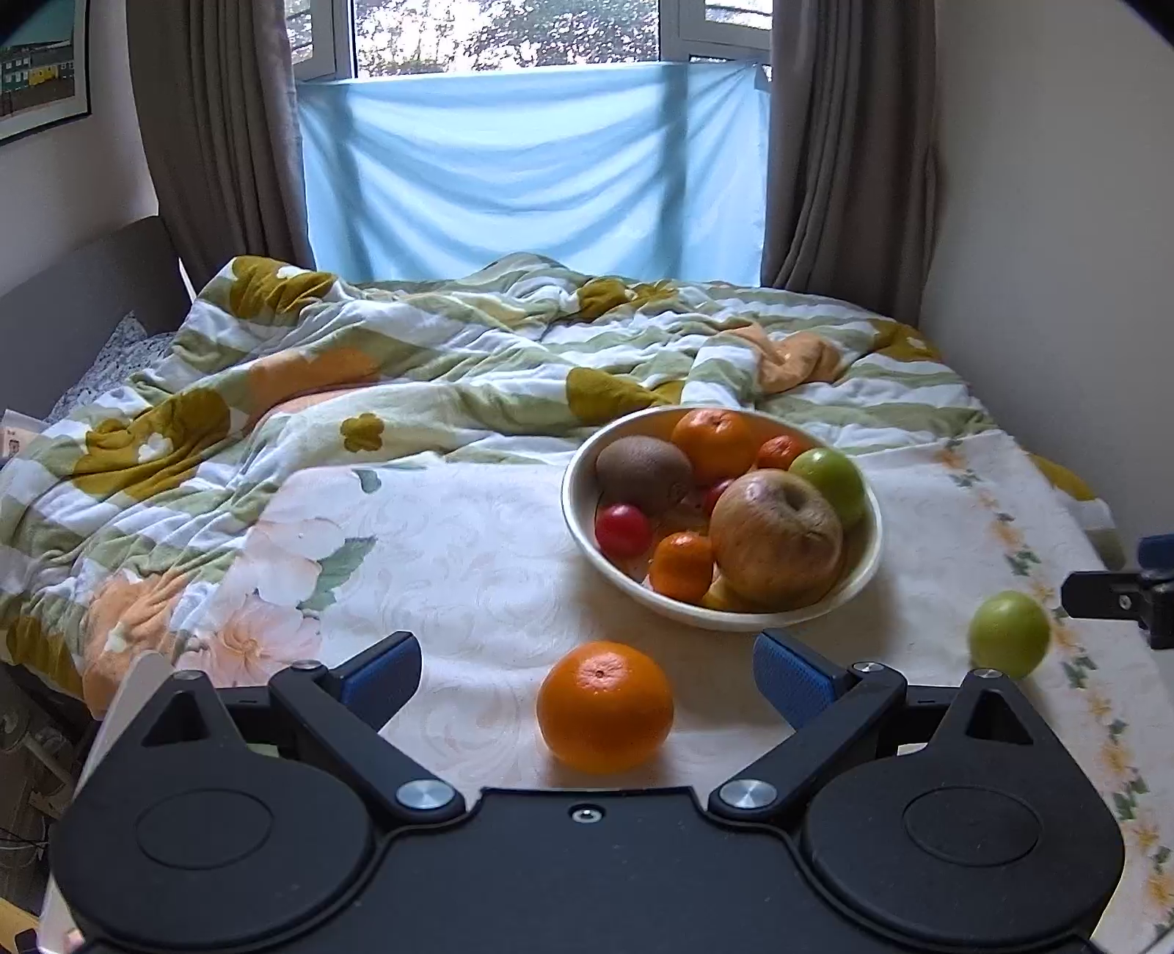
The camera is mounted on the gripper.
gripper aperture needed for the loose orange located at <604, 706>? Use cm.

That'd be about 5.7 cm.

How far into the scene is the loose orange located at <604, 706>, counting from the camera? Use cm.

Close to 20.4 cm.

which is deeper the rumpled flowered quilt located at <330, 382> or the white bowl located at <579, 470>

My answer is the rumpled flowered quilt.

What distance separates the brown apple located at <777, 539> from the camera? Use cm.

It's 24.5 cm away.

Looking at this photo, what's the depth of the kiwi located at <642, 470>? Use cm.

Around 32.0 cm.

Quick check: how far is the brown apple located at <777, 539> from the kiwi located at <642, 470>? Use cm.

Roughly 10.1 cm.

